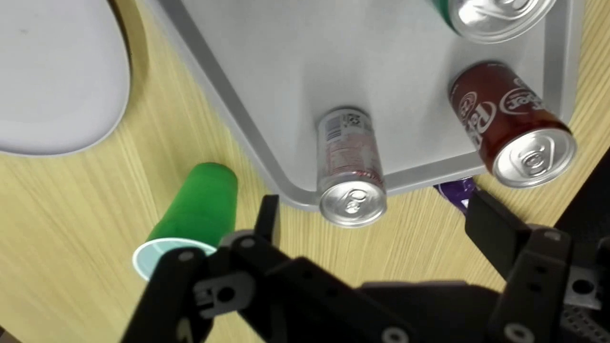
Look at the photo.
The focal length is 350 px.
**Question:** Hey, which is nearer the camera, pixel (36, 75) or pixel (170, 168)?
1: pixel (36, 75) 2: pixel (170, 168)
**Answer:** 1

**Question:** Quick one: pixel (477, 202) or the silver can at (350, 152), which is farther out from the camera?
1: the silver can at (350, 152) 2: pixel (477, 202)
**Answer:** 1

**Question:** From where this photo was taken, how far away is pixel (278, 146)?
1: 0.184 meters 2: 0.368 meters 3: 0.092 meters
**Answer:** 2

**Question:** Pixel (191, 266) closer than 0.067 meters to the lens?
1: No 2: Yes
**Answer:** 1

**Question:** Pixel (348, 23) is how far from the camera?
1: 0.284 meters 2: 0.561 meters
**Answer:** 1

